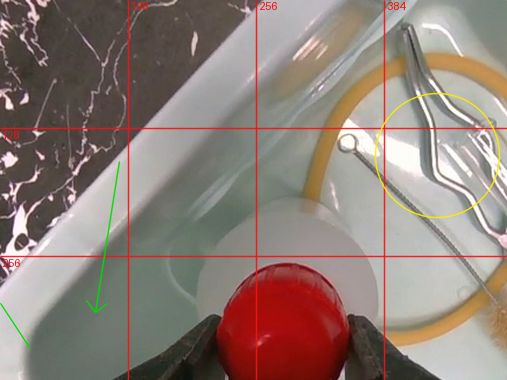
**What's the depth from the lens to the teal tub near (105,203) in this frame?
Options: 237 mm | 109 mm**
109 mm

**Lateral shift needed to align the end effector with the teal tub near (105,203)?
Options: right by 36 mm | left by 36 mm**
left by 36 mm

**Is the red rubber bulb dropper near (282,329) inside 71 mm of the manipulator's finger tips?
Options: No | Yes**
Yes

